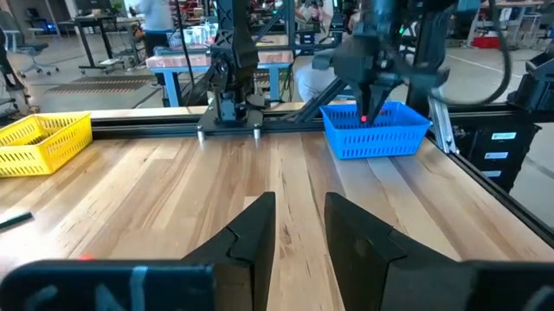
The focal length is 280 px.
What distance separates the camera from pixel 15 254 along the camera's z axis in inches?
11.67

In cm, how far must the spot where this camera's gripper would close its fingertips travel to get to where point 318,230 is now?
21.6

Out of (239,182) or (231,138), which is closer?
(239,182)

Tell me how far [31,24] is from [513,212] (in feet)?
19.31

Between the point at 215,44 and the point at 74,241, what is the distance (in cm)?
36.6

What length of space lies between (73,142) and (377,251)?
1.873 feet

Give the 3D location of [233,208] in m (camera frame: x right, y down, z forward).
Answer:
(-0.057, 0.064, 0.353)

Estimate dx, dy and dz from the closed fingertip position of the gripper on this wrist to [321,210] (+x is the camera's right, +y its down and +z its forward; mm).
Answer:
(42, 45, 233)

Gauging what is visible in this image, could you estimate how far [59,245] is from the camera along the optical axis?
30.6 cm

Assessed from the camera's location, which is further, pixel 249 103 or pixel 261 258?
pixel 249 103

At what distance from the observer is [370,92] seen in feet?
1.30

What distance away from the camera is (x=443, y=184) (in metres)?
0.38

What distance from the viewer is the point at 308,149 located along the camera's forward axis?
0.49 m

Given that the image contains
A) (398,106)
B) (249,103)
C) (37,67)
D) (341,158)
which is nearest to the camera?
(341,158)

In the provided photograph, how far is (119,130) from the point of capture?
55.1cm

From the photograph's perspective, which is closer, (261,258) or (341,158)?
(261,258)

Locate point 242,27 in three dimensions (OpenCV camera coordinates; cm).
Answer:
(-6.4, -23.4, 49.9)

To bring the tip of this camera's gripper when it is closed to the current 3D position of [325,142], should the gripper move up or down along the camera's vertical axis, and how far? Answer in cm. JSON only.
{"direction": "up", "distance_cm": 4.8}

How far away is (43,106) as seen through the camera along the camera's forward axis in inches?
130.53

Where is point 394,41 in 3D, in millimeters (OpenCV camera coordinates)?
(155, -157, 374)

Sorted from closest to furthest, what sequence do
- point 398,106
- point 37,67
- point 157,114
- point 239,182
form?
point 239,182, point 398,106, point 157,114, point 37,67

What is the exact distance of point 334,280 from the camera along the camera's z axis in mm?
256

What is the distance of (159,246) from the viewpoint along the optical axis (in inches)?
11.83

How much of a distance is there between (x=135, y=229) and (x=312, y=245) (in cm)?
20.6

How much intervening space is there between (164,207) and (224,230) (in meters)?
0.32

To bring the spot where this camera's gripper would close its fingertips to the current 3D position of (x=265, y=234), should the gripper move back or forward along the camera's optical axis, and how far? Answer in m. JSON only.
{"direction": "back", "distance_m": 0.036}

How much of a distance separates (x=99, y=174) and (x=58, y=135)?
0.10m
